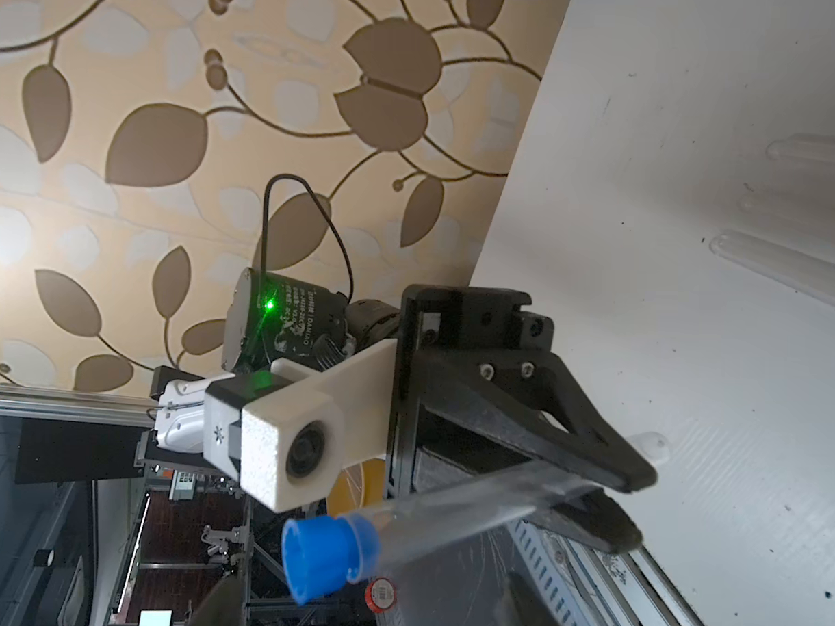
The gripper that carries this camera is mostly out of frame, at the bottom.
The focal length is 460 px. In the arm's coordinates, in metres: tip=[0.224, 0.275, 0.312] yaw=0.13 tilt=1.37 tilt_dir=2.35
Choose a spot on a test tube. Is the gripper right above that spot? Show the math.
Test tube: at (762, 258)
Going straight down, the gripper lands: right of the picture
Error right in the picture ~ -0.059 m
Error up in the picture ~ 0.186 m
Picture right, in the arm's axes = (cos(yaw), sin(yaw)) = (cos(0.13), sin(0.13)) = (0.992, 0.130)
Picture up, in the arm's axes = (-sin(yaw), cos(yaw)) = (-0.130, 0.992)
Move = error right * picture right + error up * picture up = -0.059 * (0.992, 0.130) + 0.186 * (-0.130, 0.992) = (-0.083, 0.177) m
Goal = tip + move = (0.224, 0.275) + (-0.083, 0.177) = (0.141, 0.452) m
Length of the move = sqrt((-0.083)**2 + 0.177**2) = 0.195 m
Lined up (within 0.02 m)? 0.195 >= 0.02, so no
